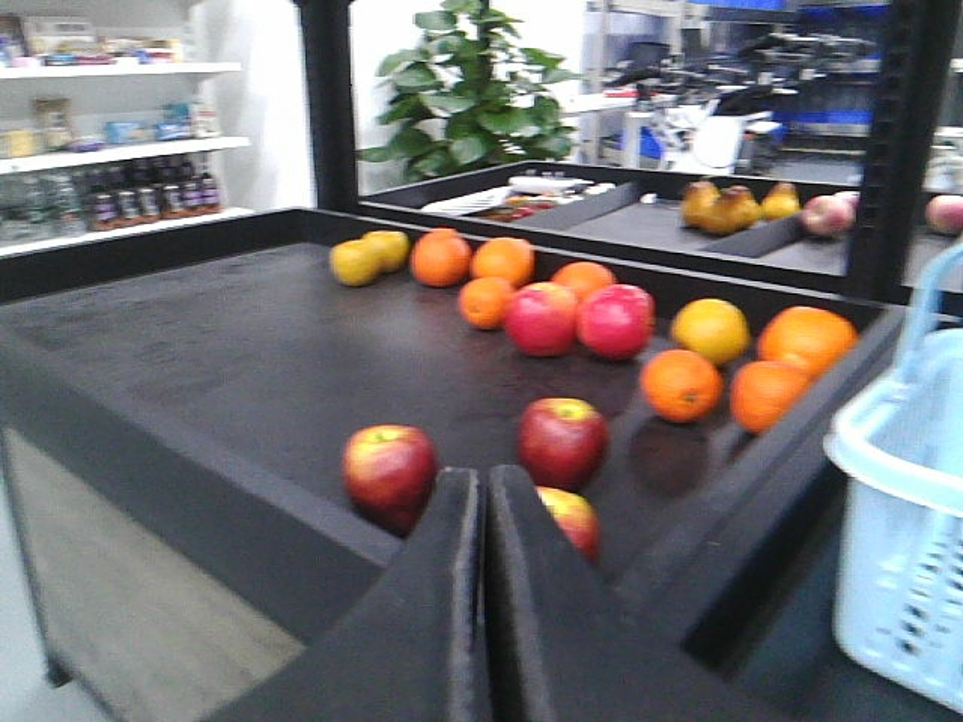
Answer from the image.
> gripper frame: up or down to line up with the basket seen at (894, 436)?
Down.
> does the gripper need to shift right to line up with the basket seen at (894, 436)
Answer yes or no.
Yes.
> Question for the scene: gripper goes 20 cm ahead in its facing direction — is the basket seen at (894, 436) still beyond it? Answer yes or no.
Yes.
